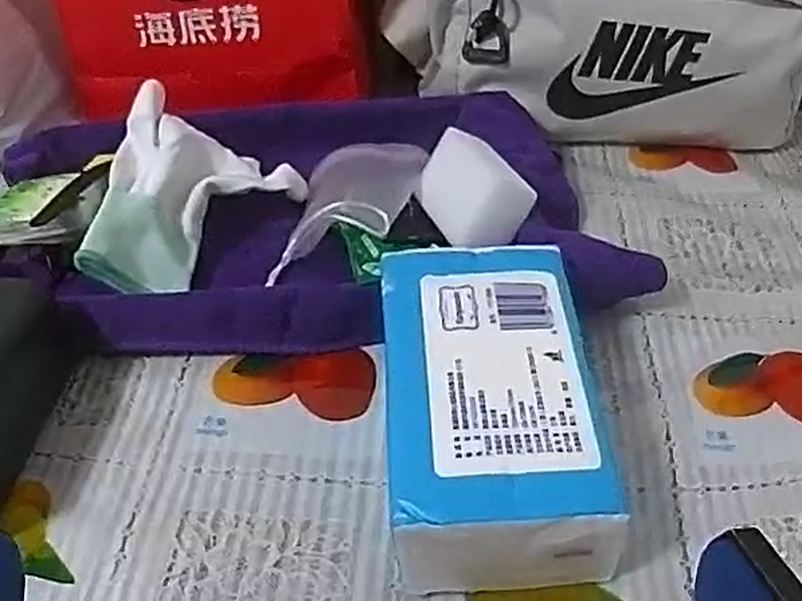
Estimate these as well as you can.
Prompt: Which one could be packed into the other's tight-fitting case, the blue box at (504, 478) or the pale grey Nike bag at (630, 18)?
Response: the blue box

Prompt: If this photo were placed immediately to the right of another photo, would the pale grey Nike bag at (630, 18) be closer to the join than to this photo's outer edge?
Response: no

Prompt: Turning the photo upside down by spinning it 180 degrees, on which side would the pale grey Nike bag at (630, 18) appear, left or right?
Response: left

Prompt: Suppose the length of the blue box at (504, 478) minus the length of the pale grey Nike bag at (630, 18) came out above zero. Must something have gone wrong?
Response: yes

